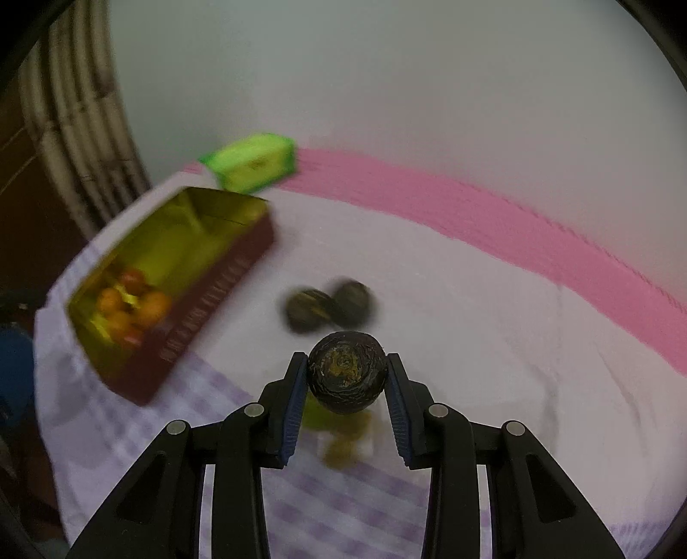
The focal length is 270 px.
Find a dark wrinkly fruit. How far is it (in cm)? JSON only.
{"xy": [347, 372], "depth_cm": 10.6}
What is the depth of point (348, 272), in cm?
25.3
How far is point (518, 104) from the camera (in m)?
0.231
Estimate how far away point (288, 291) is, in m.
0.240
